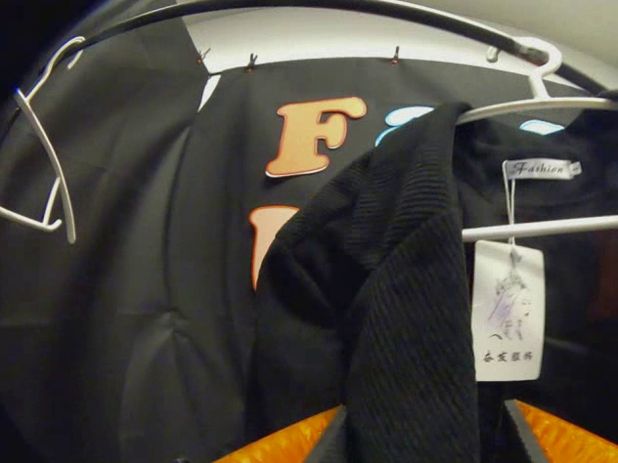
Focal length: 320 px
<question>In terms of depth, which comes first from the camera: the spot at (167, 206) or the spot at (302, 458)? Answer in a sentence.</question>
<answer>The closer one is the spot at (302, 458).</answer>
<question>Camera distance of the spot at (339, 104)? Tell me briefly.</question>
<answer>934 millimeters or so.</answer>
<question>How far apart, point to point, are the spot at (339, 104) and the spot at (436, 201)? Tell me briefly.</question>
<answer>About 910 millimeters.</answer>
